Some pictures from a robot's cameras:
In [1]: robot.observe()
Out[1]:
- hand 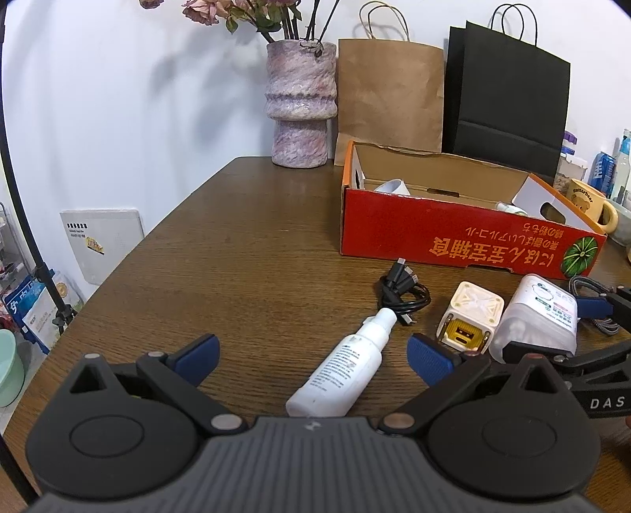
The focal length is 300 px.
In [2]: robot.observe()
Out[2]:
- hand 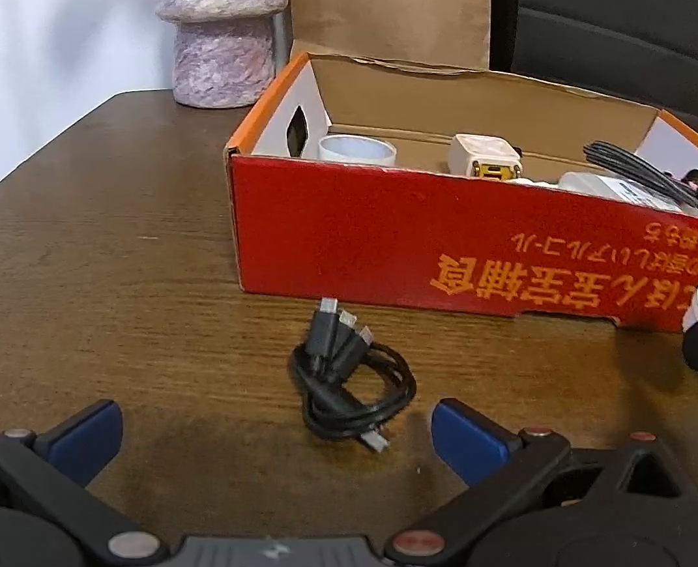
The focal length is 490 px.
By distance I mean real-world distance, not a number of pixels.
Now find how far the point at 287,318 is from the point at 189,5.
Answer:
33.2 cm
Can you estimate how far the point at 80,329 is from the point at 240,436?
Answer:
9.7 cm
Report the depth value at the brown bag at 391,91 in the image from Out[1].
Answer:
47.0 cm
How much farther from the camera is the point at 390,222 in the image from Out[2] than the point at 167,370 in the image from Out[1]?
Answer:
11.6 cm
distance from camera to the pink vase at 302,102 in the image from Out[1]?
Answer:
44.9 cm
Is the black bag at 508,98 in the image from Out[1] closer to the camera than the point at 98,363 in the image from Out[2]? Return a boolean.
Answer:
False
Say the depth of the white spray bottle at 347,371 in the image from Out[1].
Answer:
15.0 cm
